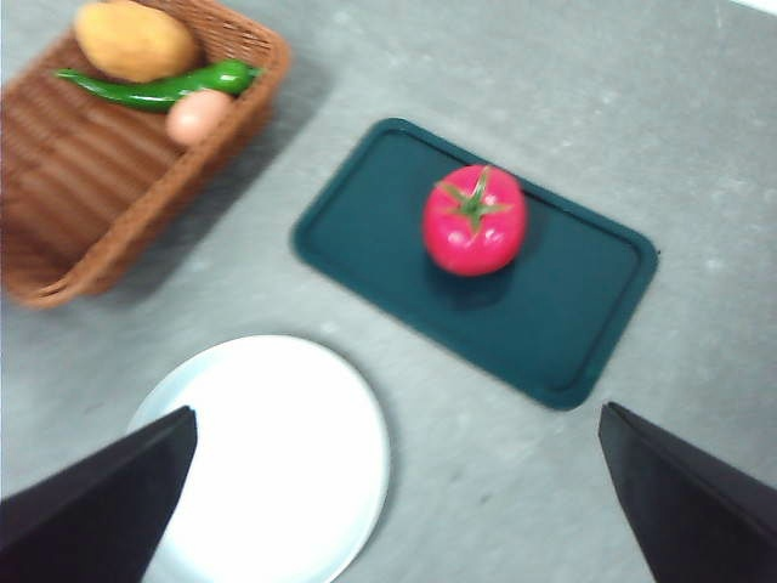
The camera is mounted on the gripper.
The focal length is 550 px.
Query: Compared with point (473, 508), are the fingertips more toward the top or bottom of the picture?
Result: The fingertips are nearer the top of the picture than point (473, 508).
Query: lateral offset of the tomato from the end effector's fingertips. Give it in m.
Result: 0.055 m to the right to line up with the tomato.
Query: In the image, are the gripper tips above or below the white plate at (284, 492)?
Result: In the image, the gripper tips are above the white plate at (284, 492).
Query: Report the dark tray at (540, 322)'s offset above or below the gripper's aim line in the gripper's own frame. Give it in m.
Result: The TCP, moving up or down in the gripper's own frame to center on the dark tray at (540, 322), needs to go 0.103 m down.
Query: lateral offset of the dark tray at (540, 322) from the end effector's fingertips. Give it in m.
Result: 0.109 m to the right to line up with the dark tray.
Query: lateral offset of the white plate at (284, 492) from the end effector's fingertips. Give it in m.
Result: 0.080 m to the left to line up with the white plate at (284, 492).
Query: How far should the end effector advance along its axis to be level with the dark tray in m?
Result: Still 0.277 m.
